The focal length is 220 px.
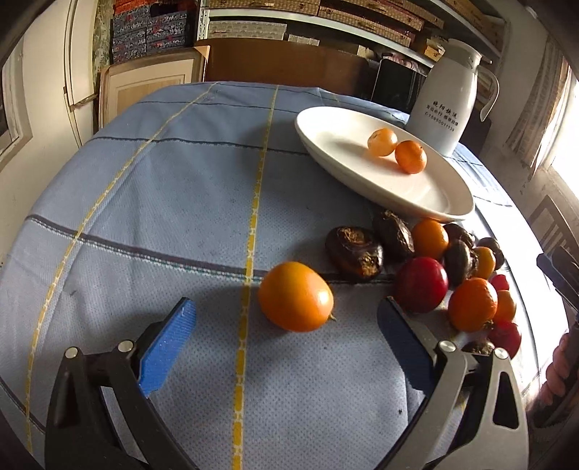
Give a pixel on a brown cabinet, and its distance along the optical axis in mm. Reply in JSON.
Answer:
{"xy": [289, 65], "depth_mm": 872}

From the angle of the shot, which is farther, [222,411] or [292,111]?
[292,111]

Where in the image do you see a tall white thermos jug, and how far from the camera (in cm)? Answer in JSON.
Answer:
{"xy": [449, 108], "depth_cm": 32.1}

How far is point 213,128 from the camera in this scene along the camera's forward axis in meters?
0.270

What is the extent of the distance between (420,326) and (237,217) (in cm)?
14.5

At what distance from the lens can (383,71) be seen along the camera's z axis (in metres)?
0.815

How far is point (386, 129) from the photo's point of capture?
247 mm

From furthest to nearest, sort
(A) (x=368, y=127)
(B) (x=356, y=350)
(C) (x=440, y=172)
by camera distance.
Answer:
(A) (x=368, y=127)
(C) (x=440, y=172)
(B) (x=356, y=350)

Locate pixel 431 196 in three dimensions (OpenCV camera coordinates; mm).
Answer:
(186, -53, 238)

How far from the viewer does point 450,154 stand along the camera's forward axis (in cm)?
40.7

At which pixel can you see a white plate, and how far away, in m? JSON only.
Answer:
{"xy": [340, 123], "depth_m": 0.304}

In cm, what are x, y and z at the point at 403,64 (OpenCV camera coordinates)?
(66.7, -99.0, 83.8)

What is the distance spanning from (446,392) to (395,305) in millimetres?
54

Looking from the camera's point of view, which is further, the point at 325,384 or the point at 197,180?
the point at 197,180

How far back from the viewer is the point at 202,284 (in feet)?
0.431

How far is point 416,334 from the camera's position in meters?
0.071

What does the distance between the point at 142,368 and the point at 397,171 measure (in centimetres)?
31.1

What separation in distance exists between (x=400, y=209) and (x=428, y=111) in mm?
388

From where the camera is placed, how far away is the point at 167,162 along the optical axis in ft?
0.676

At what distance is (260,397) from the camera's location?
94 mm
